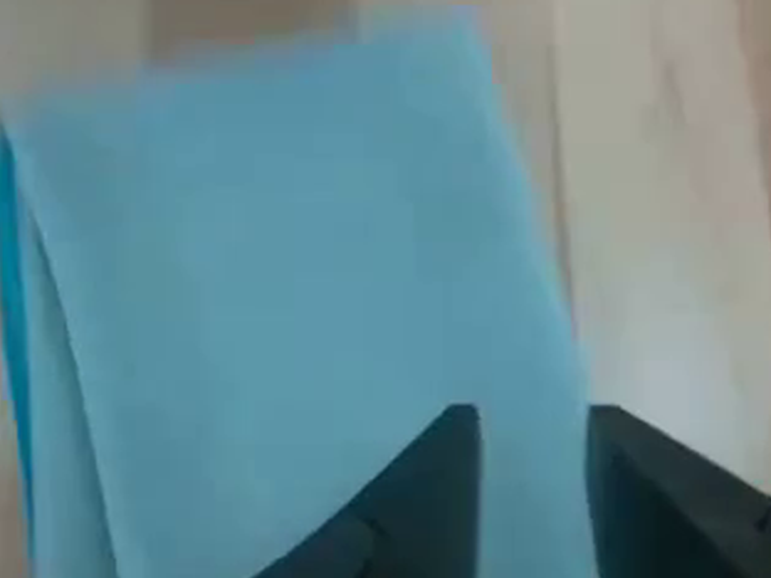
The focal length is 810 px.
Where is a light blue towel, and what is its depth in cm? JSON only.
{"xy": [273, 265], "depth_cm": 16.1}
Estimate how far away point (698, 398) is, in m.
0.159
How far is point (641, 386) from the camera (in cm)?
15.9
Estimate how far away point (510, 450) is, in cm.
15.4
